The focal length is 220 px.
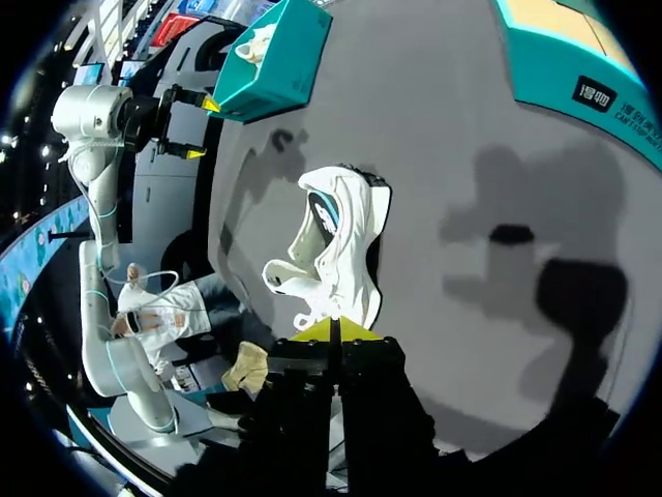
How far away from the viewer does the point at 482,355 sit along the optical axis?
22.7 centimetres

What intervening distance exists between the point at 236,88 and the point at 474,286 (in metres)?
0.850

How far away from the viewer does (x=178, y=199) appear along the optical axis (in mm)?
2050

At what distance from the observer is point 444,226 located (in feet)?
0.877

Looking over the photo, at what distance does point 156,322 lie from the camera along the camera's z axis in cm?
104.0

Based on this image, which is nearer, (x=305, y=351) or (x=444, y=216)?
(x=305, y=351)

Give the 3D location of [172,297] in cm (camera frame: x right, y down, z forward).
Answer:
(-111.6, 40.2, 115.6)

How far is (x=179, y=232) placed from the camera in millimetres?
2151

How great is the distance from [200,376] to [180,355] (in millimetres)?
1008

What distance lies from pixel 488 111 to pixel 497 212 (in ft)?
0.452

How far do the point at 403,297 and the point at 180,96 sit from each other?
1.578ft

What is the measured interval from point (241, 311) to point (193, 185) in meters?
1.661

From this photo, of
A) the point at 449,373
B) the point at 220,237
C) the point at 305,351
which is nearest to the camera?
the point at 305,351

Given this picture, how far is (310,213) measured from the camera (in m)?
0.315

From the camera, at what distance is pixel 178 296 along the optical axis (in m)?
1.184

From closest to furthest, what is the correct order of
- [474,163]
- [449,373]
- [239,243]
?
[474,163], [449,373], [239,243]

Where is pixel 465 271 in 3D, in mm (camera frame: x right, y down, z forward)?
(170, 43, 249)

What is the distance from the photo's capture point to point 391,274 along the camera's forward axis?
32.5 cm

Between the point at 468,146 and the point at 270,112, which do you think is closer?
the point at 468,146

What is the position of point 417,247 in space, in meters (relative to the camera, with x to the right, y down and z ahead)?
(0.115, 0.013, 0.295)

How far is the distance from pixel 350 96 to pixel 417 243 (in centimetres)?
29.2

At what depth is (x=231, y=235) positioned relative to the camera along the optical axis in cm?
72.3

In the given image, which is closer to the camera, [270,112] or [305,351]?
[305,351]
